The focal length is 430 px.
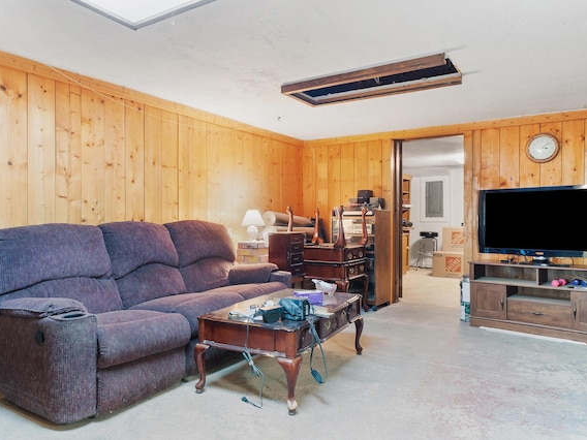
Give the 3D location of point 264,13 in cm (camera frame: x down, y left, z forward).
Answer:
(-112, 16, 231)

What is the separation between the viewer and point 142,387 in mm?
2475

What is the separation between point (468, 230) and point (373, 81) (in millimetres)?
2272

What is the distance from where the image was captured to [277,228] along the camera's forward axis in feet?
16.4

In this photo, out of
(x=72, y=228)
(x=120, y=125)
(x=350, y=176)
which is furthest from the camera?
(x=350, y=176)

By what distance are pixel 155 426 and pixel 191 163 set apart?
2681mm

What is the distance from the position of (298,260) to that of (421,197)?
5.60 metres

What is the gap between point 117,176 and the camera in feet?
12.0

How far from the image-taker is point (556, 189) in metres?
4.16

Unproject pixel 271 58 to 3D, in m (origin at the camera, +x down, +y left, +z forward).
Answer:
(-1.13, 0.15, 2.98)

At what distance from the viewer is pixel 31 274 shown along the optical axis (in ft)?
8.59

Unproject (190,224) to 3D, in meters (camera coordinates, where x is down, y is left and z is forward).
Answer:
(0.04, 0.94, 3.92)

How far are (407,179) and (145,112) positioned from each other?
19.5 ft

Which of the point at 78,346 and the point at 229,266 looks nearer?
the point at 78,346

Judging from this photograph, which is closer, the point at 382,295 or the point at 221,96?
the point at 221,96

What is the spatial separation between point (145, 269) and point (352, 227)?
284 cm

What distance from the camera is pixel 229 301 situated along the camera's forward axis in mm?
3170

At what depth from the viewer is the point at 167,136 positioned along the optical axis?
409 centimetres

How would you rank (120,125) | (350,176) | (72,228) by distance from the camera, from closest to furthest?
(72,228)
(120,125)
(350,176)

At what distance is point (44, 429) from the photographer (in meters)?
2.21

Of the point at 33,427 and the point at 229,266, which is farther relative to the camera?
the point at 229,266

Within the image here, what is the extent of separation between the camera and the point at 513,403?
99.7 inches

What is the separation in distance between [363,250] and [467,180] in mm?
1450
